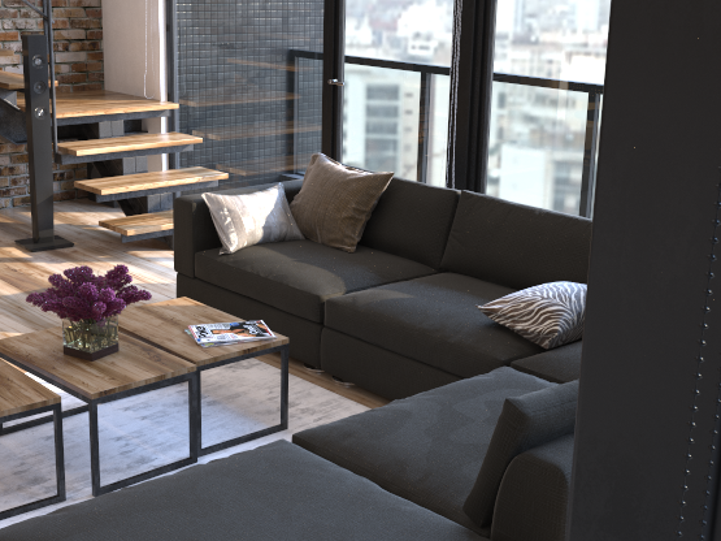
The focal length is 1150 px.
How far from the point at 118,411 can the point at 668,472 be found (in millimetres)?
3799

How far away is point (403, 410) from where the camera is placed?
3403mm

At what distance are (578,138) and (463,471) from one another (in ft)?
8.31

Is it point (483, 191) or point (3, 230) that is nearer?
point (483, 191)

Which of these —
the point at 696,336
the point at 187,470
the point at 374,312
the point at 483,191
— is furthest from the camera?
the point at 483,191

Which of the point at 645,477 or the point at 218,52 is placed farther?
the point at 218,52

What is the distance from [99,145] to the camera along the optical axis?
683 cm

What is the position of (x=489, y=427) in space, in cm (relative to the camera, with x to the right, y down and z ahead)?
(37, 45, 329)

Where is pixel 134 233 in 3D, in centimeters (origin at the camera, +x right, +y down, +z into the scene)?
(-125, -20, 637)

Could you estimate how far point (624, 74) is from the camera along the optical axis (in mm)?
659

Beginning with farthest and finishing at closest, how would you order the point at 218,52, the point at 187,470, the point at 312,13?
the point at 218,52 → the point at 312,13 → the point at 187,470

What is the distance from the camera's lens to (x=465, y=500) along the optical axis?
2894mm

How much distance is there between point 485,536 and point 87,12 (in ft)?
19.4

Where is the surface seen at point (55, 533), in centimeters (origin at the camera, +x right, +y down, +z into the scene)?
(-70, 60, 263)

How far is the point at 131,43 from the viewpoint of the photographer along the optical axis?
761 cm

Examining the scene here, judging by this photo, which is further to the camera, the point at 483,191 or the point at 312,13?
the point at 312,13

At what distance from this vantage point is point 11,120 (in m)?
7.04

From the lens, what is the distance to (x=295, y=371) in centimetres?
478

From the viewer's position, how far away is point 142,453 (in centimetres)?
394

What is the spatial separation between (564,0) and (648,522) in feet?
15.4

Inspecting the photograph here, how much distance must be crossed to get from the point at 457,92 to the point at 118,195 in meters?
2.19

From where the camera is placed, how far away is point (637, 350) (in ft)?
2.23

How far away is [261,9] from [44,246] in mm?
1850
